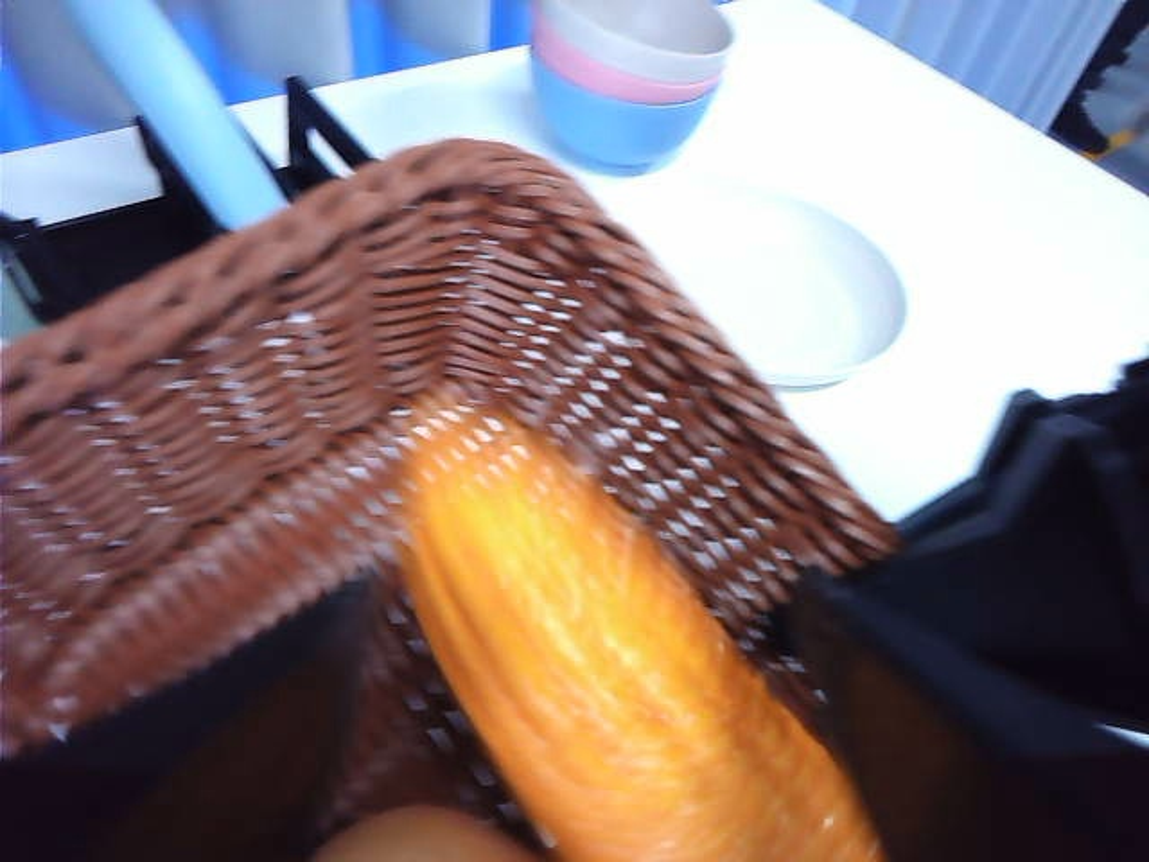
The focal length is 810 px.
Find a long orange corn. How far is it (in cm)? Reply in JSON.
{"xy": [616, 704], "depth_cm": 20.5}
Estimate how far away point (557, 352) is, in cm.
25.0
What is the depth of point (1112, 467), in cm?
14.6
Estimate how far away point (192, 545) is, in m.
0.236
